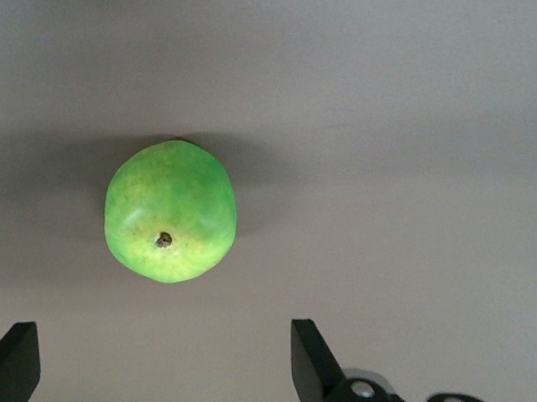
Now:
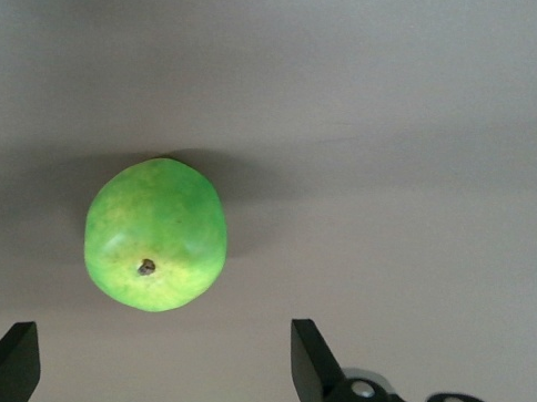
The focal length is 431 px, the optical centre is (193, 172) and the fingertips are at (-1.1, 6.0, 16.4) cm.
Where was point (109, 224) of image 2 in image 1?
[129, 199]
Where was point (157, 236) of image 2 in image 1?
[174, 210]
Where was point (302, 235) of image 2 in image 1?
[306, 215]
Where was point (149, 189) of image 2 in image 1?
[166, 168]
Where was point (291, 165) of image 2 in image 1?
[297, 149]
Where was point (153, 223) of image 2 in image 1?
[171, 198]
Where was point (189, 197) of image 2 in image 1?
[203, 176]
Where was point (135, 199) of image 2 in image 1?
[154, 176]
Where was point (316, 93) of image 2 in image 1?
[322, 81]
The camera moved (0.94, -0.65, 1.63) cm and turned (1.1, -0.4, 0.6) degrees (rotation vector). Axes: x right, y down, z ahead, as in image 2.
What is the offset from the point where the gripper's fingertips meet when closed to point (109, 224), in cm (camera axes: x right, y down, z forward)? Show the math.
Same point in image 1: (129, 199)
Lens distortion: small
Corrected for the turn = (129, 199) rotated by (-1.1, 0.4, -0.6) degrees = (132, 208)
Disparity in x = 132 - 109 = 23 px
Pixels from centre = 132 - 193 = -61 px
Depth = (focal length * move right - pixels from centre * move ahead) / disparity = (431 * 0.94 - (-61) * 1.63) / 23 = (405.14 - (-99.43)) / 23 = 504.57 / 23 = 21.9 cm
Right of the camera = (x - centre x) * depth / focal length = (109 - 193) * 21.9 / 431 = -4.3 cm
Down from the camera = (y - centre y) * depth / focal length = (224 - 172) * 21.9 / 431 = 2.6 cm
From the fingertips = (right, down, depth) - fingertips = (-4.3, 2.6, 21.9) - (-1.1, 6.0, 16.4) = (-3.2, -3.4, 5.5) cm
Between the fingers? no
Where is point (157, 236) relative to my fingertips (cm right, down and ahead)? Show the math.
Same point in image 1: (174, 210)
Lens distortion: small
Corrected for the turn = (174, 210) rotated by (-1.1, 0.4, -0.6) degrees = (177, 219)
Disparity in x = 177 - 157 = 20 px
Pixels from centre = 177 - 193 = -16 px
Depth = (focal length * move right - pixels from centre * move ahead) / disparity = (431 * 0.94 - (-16) * 1.63) / 20 = (405.14 - (-26.08)) / 20 = 431.22 / 20 = 21.6 cm
Right of the camera = (x - centre x) * depth / focal length = (157 - 193) * 21.6 / 431 = -1.8 cm
Down from the camera = (y - centre y) * depth / focal length = (236 - 172) * 21.6 / 431 = 3.2 cm
From the fingertips = (right, down, depth) - fingertips = (-1.8, 3.2, 21.6) - (-1.1, 6.0, 16.4) = (-0.7, -2.8, 5.2) cm
Between the fingers? no
